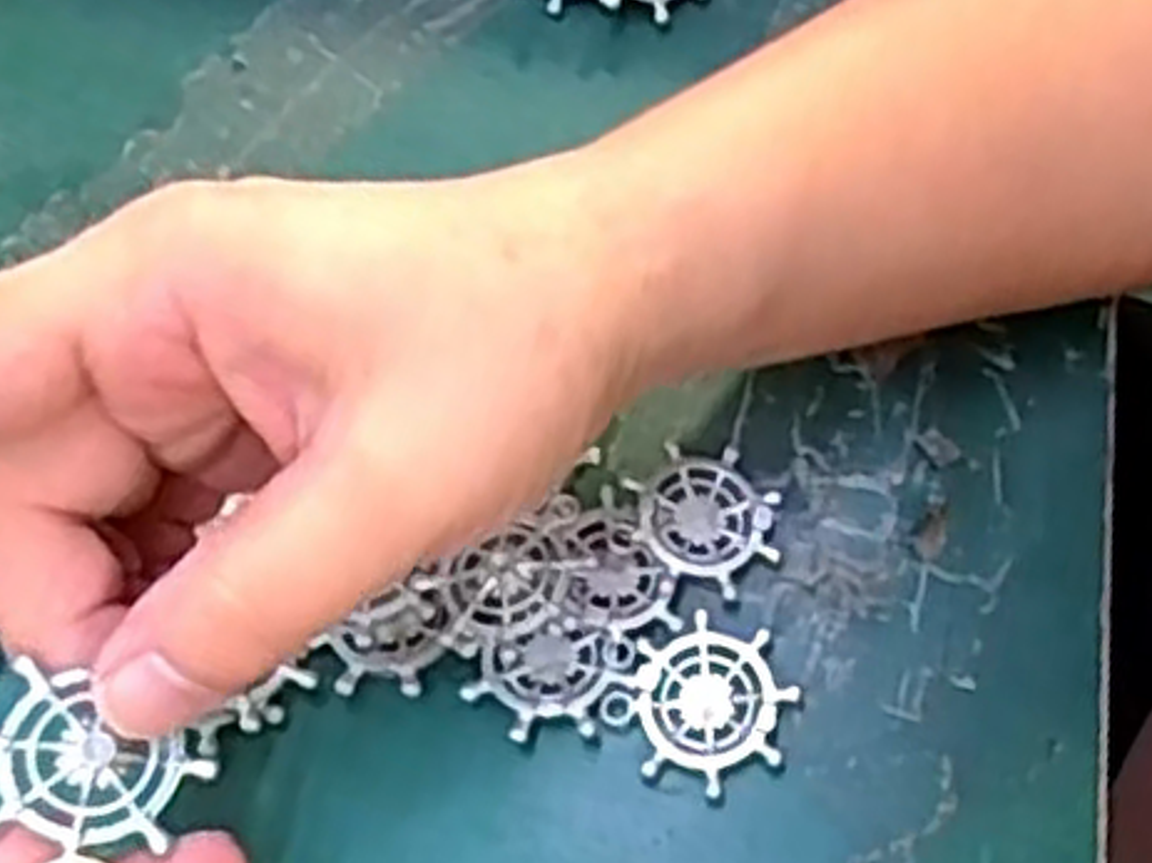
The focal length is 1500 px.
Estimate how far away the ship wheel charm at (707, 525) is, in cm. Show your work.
Endpoints: (637, 524), (776, 524)
True span ~ 2.8 cm
Span in pixels = 776 - 637 = 139 px
Depth = focal length * true span / span in pixels = 1500 * 2.8 / 139 = 30.2 cm
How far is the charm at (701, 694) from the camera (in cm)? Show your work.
Endpoints: (621, 727), (763, 633)
True span ~ 3.2 cm
Span in pixels = sqrt((763 - 621)**2 + (727 - 633)**2) = 170 px
Depth = focal length * true span / span in pixels = 1500 * 3.2 / 170 = 28.2 cm
